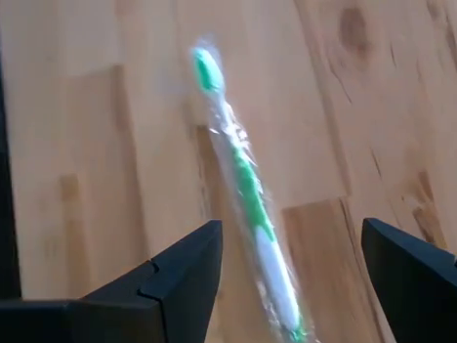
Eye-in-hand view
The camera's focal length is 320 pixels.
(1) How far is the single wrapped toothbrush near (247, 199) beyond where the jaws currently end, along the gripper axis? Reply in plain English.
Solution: The remaining forward travel before the fingers are even with the single wrapped toothbrush near (247, 199) is 3.3 in.
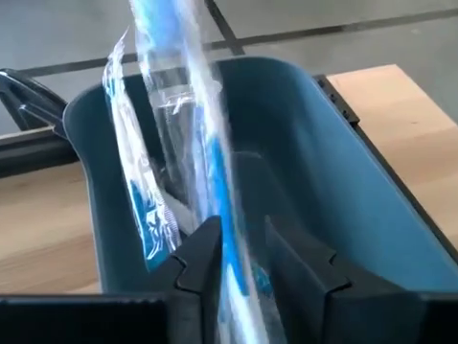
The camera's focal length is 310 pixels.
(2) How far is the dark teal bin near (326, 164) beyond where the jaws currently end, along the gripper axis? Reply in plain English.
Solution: The remaining forward travel before the fingers are even with the dark teal bin near (326, 164) is 3.2 in.
